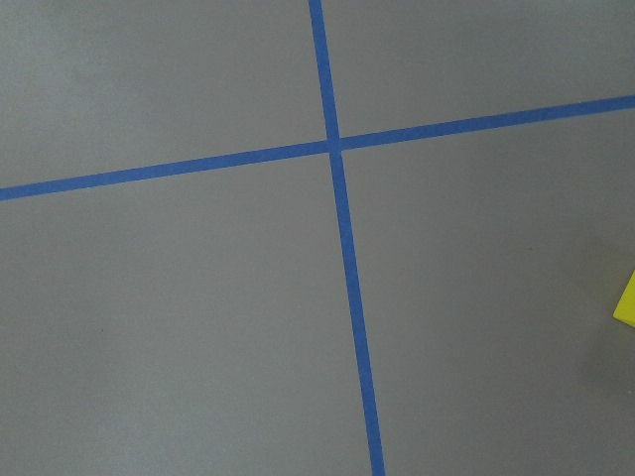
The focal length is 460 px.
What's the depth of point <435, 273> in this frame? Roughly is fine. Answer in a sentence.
The camera depth at point <435, 273> is 14 in.

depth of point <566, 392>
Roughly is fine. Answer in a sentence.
In camera coordinates, point <566, 392> has a depth of 14 in.

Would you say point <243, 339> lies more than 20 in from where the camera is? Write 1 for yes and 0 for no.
0

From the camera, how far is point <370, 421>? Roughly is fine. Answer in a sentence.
Along the camera's viewing axis, point <370, 421> is 14 in out.

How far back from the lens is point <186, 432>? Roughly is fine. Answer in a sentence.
In camera coordinates, point <186, 432> has a depth of 15 in.

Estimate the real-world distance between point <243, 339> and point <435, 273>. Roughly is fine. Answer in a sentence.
distance from point <243, 339> to point <435, 273> is roughly 6 in

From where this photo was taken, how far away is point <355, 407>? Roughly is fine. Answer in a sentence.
The depth of point <355, 407> is 14 in.

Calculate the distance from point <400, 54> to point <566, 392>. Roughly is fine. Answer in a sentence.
The straight-line distance between point <400, 54> and point <566, 392> is 12 in.

